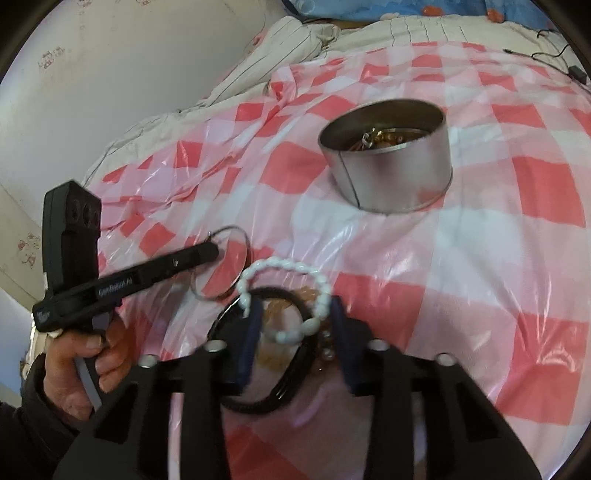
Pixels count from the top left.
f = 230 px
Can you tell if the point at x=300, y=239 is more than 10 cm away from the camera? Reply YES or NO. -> YES
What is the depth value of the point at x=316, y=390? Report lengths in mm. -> 98
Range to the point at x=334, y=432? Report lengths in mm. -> 80
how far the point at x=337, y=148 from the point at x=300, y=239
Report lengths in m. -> 0.08
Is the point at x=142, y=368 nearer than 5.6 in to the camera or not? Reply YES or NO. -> YES
